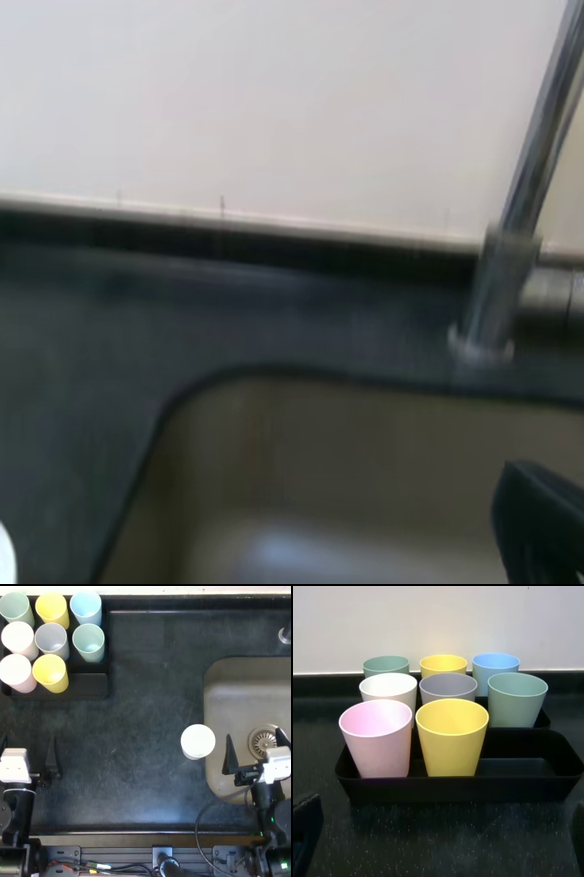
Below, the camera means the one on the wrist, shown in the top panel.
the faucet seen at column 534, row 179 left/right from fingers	Right: 18cm.
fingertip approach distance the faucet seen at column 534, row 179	26cm.
